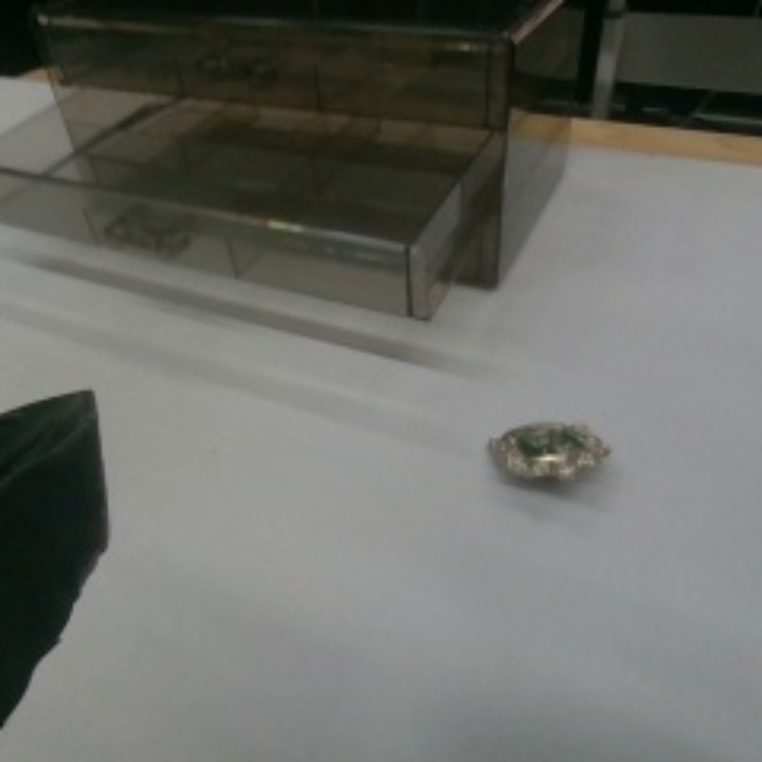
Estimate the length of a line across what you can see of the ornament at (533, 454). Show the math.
Actual size ≈ 3.6 cm
Edges: (490, 454), (608, 454)
Apparent size = 608 - 490 = 118 px
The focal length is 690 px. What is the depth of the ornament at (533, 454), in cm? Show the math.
Depth = focal length × actual size / apparent size = 690 × 3.6 / 118 = 21.1 cm
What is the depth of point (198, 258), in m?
0.27
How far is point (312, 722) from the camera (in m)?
0.17
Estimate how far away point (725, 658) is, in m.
0.18
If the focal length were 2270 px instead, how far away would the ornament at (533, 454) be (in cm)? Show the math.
Depth = focal length × actual size / apparent size = 2270 × 3.6 / 118 = 69.3 cm
